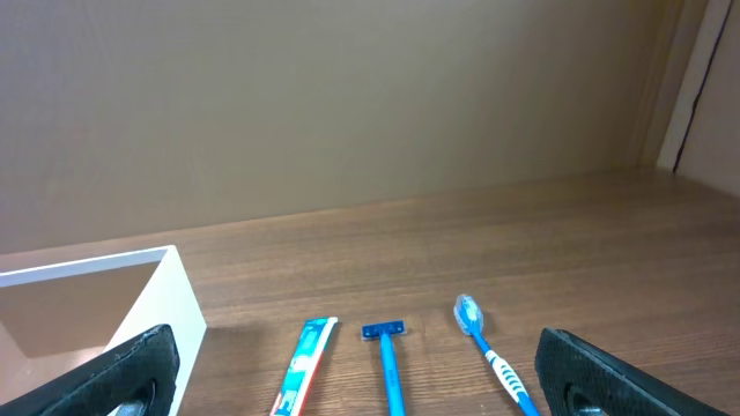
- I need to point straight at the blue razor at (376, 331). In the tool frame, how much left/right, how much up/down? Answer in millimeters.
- 8 mm right; 182 mm down
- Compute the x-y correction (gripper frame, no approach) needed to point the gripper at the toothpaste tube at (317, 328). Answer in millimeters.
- 48 mm left; 182 mm down
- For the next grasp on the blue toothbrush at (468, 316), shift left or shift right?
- right
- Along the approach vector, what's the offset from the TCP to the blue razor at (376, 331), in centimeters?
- approximately 20.1 cm
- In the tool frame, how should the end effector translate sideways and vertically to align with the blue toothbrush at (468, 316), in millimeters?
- 92 mm right; 161 mm down
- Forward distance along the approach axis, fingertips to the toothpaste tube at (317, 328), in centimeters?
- approximately 20.4 cm
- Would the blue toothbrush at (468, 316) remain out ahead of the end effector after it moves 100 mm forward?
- yep
